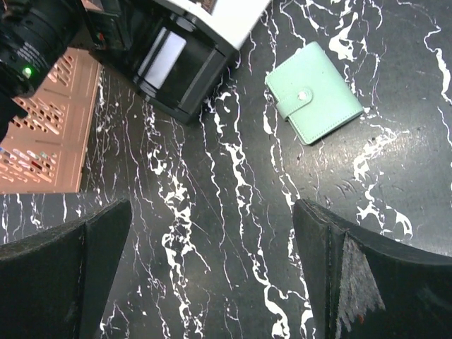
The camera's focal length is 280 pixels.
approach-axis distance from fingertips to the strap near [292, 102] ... 0.19 m.
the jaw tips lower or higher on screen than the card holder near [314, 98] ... Lower.
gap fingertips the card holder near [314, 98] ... 0.23 m.
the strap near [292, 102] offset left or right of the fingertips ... Right by 0.09 m.
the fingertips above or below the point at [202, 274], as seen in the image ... Above.
